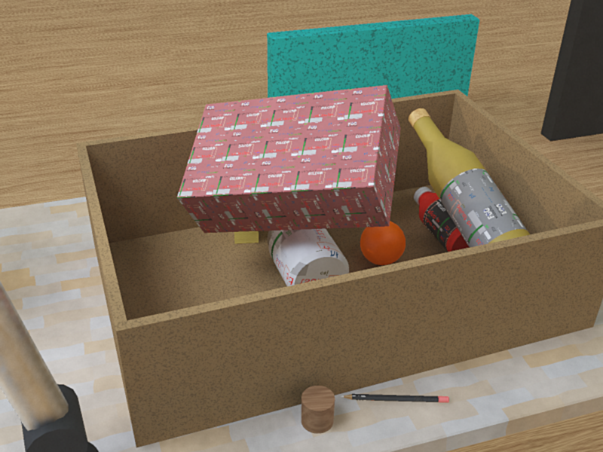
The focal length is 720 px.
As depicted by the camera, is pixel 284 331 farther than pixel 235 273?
No

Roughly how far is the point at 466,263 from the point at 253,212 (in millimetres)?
263

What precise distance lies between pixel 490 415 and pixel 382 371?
0.431 feet

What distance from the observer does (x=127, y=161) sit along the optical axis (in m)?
1.02

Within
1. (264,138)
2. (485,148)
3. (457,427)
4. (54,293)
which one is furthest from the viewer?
(485,148)

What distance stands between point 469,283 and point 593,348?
0.23 metres

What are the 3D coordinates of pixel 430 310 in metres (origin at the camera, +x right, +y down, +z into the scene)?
(0.148, 0.097, 0.822)

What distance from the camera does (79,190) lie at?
2672 mm

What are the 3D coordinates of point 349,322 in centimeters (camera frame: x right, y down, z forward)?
(5.2, 10.6, 78.6)

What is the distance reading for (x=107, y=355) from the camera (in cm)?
89.3

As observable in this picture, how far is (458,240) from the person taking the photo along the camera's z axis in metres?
1.03

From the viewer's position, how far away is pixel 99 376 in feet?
2.83

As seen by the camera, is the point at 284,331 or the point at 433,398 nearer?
the point at 284,331

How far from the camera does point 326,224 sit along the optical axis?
878 mm

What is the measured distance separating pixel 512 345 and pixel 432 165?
277 millimetres

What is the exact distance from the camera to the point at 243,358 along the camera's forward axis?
76.0 cm

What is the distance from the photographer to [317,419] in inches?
30.93
